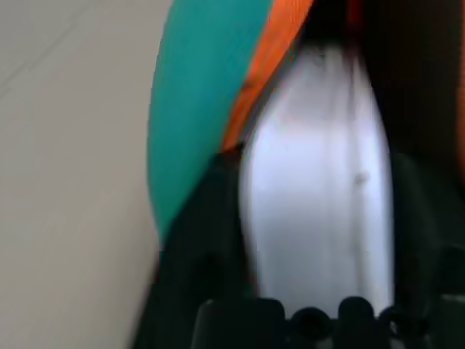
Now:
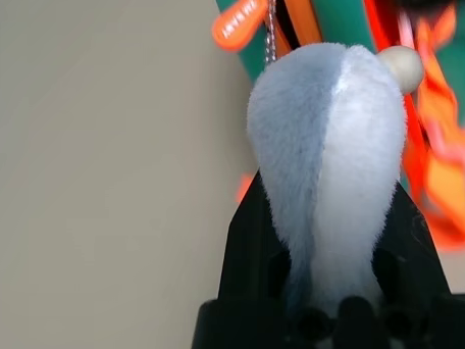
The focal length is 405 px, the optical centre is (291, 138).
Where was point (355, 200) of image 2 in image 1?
moved
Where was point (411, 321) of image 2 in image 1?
on the gripper
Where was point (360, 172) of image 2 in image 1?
moved
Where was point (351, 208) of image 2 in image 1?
moved
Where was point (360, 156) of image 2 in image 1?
moved
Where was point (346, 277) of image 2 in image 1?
moved
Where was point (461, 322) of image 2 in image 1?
on the gripper
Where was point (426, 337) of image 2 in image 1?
on the gripper
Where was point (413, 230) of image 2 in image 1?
on the gripper
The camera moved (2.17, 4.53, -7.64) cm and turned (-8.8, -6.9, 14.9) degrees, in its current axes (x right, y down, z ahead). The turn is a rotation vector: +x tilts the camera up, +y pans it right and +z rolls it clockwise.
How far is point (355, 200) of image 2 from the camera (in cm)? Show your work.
Match in image 1: it moved, so can't triangulate
Depth: about 8.1 cm
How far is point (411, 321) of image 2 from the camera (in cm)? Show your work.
Match in image 1: it moves with the camera, so can't triangulate
Depth: about 6.4 cm
